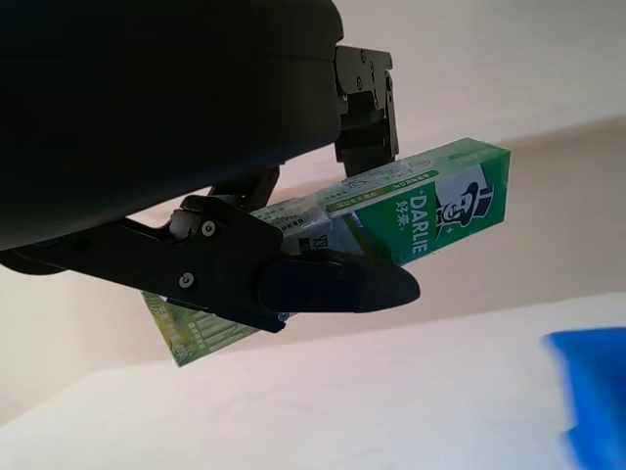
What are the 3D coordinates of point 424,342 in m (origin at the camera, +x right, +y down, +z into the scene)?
(0.092, 0.090, 0.312)

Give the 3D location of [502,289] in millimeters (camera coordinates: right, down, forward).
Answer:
(154, 47, 307)

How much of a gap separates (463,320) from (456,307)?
11 millimetres

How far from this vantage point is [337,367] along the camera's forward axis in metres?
0.324

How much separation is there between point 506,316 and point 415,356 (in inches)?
3.11

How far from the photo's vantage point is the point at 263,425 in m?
0.331

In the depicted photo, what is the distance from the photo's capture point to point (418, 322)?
0.315 m

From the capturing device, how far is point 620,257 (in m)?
0.299

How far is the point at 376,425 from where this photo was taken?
30.0cm

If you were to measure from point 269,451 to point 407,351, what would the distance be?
0.146m

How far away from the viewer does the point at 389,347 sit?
1.043 feet

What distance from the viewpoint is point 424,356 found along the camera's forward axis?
31.0cm

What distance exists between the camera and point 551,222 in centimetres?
30.9

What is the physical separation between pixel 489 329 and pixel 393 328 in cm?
7.5

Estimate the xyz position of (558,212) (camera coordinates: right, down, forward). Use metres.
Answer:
(0.200, -0.015, 0.308)

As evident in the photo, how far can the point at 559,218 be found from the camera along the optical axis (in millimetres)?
308
